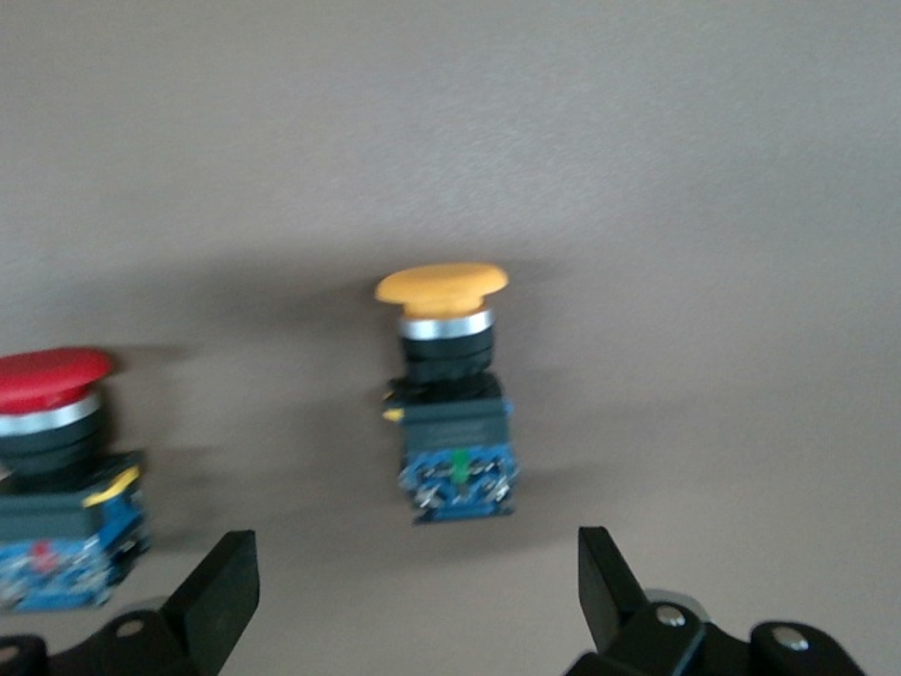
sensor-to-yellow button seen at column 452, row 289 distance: 170 mm
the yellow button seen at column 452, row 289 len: 38 mm
